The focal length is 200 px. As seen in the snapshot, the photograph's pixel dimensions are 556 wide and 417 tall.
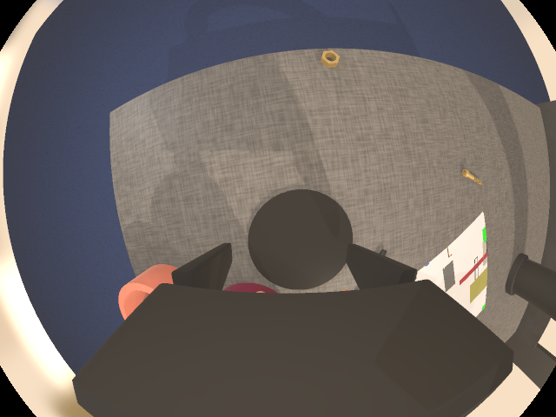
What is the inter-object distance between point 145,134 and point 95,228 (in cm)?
116.6

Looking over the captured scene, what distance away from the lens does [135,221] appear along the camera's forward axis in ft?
0.591

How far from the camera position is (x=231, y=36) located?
67.9cm

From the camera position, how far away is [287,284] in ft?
0.590

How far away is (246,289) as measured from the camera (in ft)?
0.561

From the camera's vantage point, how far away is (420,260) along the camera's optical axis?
0.178 metres

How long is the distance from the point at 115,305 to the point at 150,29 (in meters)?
1.764

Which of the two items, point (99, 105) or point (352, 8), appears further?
point (99, 105)

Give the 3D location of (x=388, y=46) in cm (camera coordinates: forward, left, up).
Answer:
(66.0, -56.5, 82.6)

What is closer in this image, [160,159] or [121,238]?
[160,159]

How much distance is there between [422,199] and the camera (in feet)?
0.555

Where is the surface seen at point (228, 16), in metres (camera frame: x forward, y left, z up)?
(0.659, 0.257, 0.986)

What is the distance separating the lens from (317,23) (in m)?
0.659

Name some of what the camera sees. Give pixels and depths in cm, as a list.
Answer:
- bolt [470, 176]: 15.6 cm
- coaster [300, 239]: 17.3 cm
- nut [332, 56]: 15.0 cm

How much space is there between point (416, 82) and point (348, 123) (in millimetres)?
110

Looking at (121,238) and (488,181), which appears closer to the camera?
(488,181)

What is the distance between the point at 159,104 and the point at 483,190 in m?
0.411

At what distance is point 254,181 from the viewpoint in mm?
172
